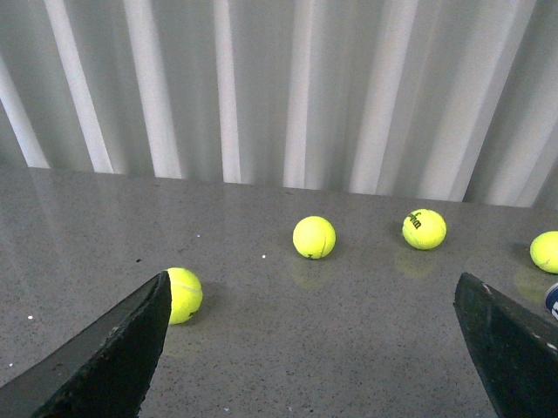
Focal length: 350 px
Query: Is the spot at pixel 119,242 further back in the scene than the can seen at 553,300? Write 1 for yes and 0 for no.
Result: 1
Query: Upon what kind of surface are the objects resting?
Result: A dark grey, speckled surface
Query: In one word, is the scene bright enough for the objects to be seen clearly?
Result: Yes
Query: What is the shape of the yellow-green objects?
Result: The yellow-green objects are round, like spheres.
